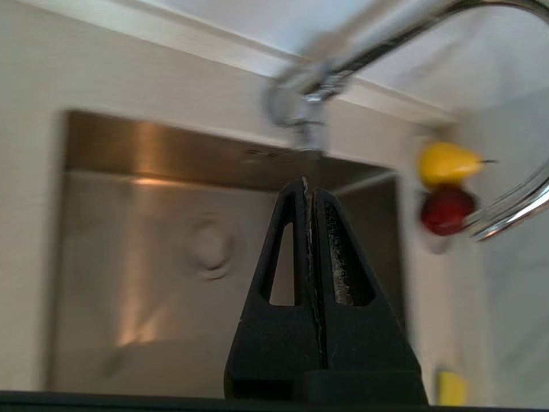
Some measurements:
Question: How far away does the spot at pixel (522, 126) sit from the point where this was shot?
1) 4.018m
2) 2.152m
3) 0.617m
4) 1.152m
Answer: 3

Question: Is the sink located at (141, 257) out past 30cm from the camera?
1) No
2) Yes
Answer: 2

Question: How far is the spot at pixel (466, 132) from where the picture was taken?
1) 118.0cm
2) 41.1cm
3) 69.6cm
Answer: 3

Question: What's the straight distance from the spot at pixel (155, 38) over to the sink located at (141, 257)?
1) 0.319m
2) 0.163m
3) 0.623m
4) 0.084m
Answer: 1

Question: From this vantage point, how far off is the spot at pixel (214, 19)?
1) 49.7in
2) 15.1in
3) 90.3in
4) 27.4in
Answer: 2

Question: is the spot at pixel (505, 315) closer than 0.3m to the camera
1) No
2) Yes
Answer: 1

